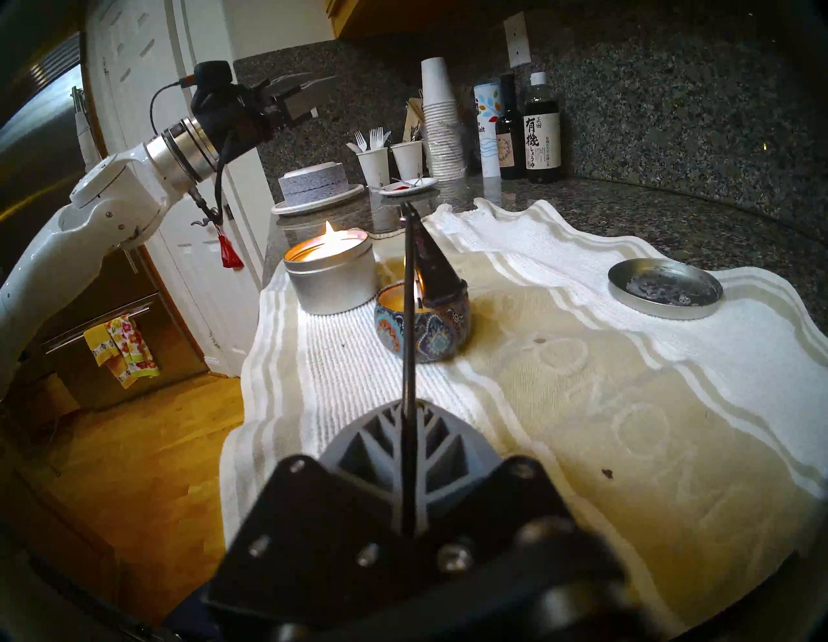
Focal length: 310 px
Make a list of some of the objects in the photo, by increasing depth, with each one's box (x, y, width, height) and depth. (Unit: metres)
1. beige striped towel: [220, 199, 608, 435]; 0.111 m
2. round silver metal lid: [608, 259, 115, 61]; 0.211 m
3. silver tin candle: [284, 223, 95, 92]; 0.255 m
4. soy sauce bottle: [523, 72, 39, 111]; 0.531 m
5. dark glass bottle: [495, 73, 31, 107]; 0.624 m
6. white patterned cylinder: [474, 83, 28, 95]; 0.659 m
7. white paper cup: [421, 58, 34, 50]; 0.710 m
8. white plate: [378, 178, 60, 19]; 0.717 m
9. white plate: [271, 184, 93, 32]; 0.771 m
10. stack of white cups: [421, 57, 44, 124]; 0.782 m
11. white paper cup: [356, 147, 34, 41]; 0.840 m
12. white paper cup: [391, 140, 32, 41]; 0.846 m
13. yellow floral kitchen towel: [105, 315, 54, 62]; 1.495 m

